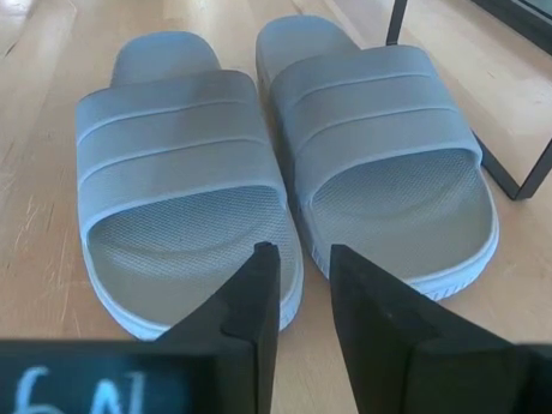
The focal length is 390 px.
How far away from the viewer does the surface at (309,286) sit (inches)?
7.4 in.
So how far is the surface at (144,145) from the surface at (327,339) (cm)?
11.8 cm.
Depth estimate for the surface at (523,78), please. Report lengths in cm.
31.8 cm.
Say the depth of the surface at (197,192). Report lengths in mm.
167 mm.
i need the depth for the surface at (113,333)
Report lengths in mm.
171 mm.
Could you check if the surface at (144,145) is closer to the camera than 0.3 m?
Yep.
